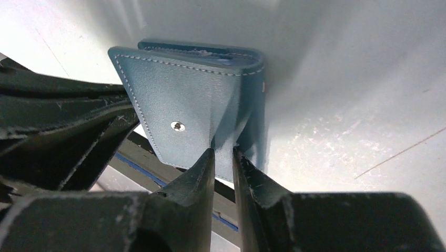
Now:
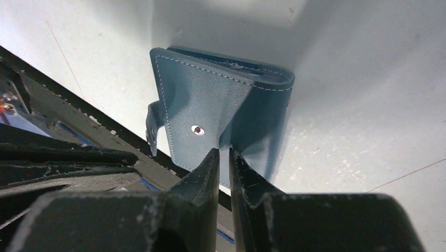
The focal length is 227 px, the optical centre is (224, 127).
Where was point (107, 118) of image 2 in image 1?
hidden
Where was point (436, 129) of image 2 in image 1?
[420, 104]
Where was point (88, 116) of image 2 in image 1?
hidden
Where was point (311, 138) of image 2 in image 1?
[291, 124]
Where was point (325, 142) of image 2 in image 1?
[306, 126]
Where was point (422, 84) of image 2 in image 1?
[394, 52]
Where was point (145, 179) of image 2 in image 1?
[151, 174]
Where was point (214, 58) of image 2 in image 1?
[181, 48]
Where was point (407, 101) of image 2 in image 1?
[383, 74]
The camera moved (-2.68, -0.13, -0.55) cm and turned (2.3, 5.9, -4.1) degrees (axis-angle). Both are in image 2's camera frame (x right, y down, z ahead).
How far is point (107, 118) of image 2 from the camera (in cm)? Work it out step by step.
Same point in image 1: hidden, so can't triangulate
Estimated depth ~ 23.0 cm
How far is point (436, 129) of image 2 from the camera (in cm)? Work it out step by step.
Same point in image 1: (420, 104)
Lens distortion: small
With the camera's turn undone = (420, 104) rotated by (-2.3, -5.9, 4.1) degrees = (383, 127)
Disparity in x = 383 - 436 = -53 px
Pixels from centre = 383 - 224 = 159 px
Depth = (focal length * move right - pixels from centre * move ahead) / disparity = (227 * (-2.68) - 159 * (-0.55)) / (-53) = (-608.36 - (-87.45)) / (-53) = -520.91 / (-53) = 9.8 cm
